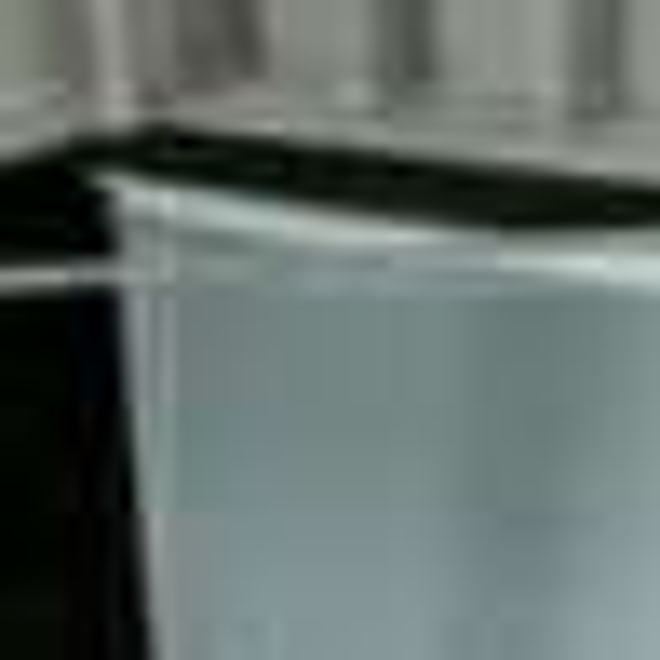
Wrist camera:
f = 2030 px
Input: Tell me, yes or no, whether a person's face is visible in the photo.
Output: No, there is no face in view
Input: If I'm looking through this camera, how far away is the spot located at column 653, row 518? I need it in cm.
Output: 41.3 cm
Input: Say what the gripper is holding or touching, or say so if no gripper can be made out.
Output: No gripper can be made out
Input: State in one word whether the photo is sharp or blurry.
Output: Blurry
